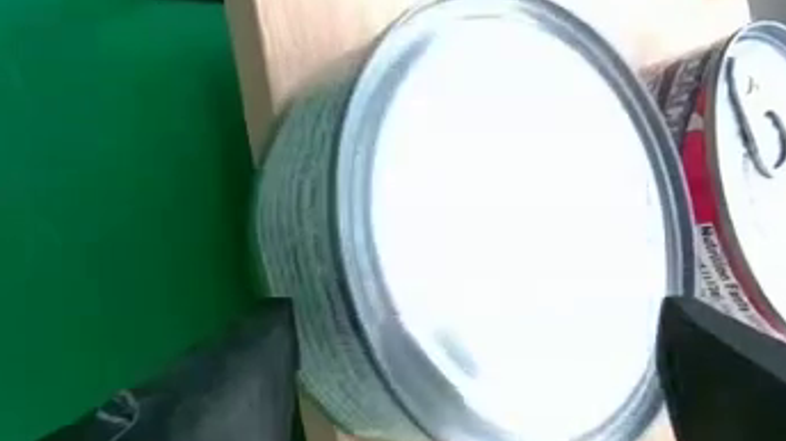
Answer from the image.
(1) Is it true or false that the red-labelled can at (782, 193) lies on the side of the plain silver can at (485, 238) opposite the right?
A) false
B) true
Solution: A)
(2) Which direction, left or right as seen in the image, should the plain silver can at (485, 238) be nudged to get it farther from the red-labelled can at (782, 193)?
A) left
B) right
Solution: A)
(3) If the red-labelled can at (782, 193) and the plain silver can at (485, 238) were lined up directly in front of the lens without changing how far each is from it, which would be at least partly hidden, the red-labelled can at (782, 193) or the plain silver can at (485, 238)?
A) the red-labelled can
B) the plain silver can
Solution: A)
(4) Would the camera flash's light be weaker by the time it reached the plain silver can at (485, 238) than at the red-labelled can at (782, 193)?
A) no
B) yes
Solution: A)
